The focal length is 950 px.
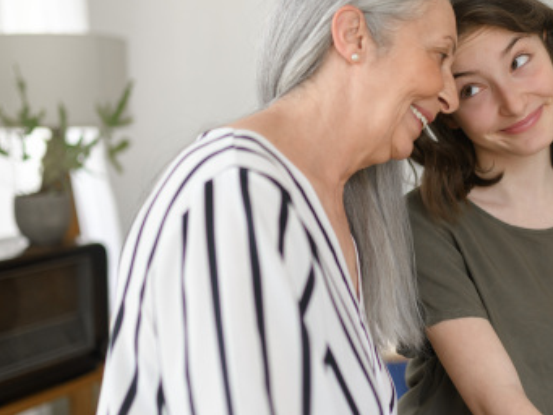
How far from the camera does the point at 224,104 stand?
13.5ft

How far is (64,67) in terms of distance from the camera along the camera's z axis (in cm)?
262

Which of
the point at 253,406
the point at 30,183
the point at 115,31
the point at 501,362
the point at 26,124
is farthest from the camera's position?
the point at 115,31

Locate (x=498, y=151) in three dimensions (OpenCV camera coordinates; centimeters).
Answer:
(31, -8, 131)

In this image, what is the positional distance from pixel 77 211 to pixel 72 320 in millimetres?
755

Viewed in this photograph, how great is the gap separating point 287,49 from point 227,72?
10.2 ft

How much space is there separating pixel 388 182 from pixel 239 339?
56 centimetres

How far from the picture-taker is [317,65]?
1.02 meters

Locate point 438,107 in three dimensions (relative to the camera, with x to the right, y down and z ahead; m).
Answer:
(0.19, -0.12, 1.12)

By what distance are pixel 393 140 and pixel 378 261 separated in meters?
0.21

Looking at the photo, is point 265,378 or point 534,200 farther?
point 534,200

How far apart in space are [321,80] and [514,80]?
1.18 feet

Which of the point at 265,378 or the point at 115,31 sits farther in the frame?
the point at 115,31

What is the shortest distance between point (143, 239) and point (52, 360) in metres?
1.78

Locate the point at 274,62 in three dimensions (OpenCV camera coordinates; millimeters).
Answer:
(-1, -160, 1050)

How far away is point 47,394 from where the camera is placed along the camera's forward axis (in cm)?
249

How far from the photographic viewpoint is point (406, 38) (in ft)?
3.37

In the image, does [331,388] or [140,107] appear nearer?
[331,388]

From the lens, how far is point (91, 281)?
8.75ft

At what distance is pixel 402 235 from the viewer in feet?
4.13

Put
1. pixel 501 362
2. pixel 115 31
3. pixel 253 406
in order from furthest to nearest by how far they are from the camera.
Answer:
pixel 115 31 → pixel 501 362 → pixel 253 406

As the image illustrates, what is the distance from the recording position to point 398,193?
1.28 meters

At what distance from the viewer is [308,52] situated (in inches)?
39.6
